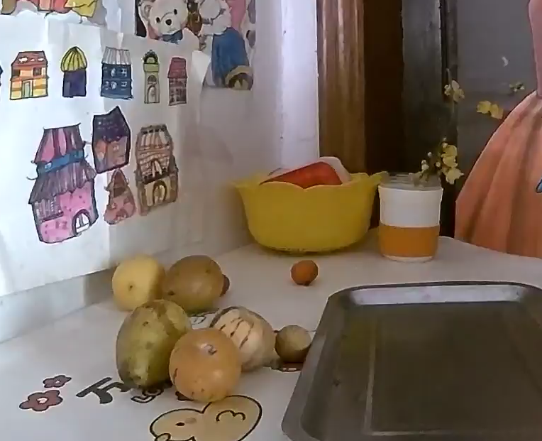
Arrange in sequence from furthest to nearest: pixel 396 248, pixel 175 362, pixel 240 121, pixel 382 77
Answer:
1. pixel 382 77
2. pixel 240 121
3. pixel 396 248
4. pixel 175 362

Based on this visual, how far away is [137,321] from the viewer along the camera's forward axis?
347 millimetres

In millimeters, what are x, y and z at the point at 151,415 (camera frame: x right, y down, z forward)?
(-76, 117, 307)

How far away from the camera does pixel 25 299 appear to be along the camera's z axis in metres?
0.47

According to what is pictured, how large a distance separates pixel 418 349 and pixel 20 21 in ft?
1.50

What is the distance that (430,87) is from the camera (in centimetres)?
97.5

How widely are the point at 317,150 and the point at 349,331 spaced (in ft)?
1.59

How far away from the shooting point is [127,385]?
1.111 feet

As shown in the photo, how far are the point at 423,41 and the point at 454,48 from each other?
0.200 feet

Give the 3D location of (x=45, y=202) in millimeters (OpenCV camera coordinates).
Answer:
(-217, -26, 484)

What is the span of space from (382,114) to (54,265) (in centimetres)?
60.5

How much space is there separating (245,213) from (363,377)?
48.5cm

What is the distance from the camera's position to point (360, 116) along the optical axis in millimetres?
821

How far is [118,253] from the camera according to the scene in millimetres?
560

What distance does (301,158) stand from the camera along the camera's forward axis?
0.88 metres

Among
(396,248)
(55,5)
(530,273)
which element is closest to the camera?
(55,5)

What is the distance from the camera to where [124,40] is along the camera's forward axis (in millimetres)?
563

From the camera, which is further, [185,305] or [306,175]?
[306,175]

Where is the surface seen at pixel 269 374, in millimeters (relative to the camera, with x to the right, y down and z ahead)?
(-2, 107, 360)

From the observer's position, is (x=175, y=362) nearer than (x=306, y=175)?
Yes

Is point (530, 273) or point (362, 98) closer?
point (530, 273)

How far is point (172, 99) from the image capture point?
0.64 m

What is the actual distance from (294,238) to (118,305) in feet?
0.82
